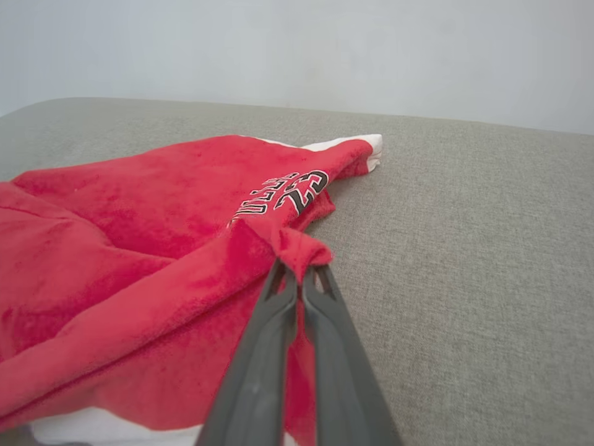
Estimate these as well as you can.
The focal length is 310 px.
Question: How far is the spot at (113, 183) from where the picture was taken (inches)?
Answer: About 8.5 inches.

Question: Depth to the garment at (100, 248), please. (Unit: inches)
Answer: About 6.0 inches.

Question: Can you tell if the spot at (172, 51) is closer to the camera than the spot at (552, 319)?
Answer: No.

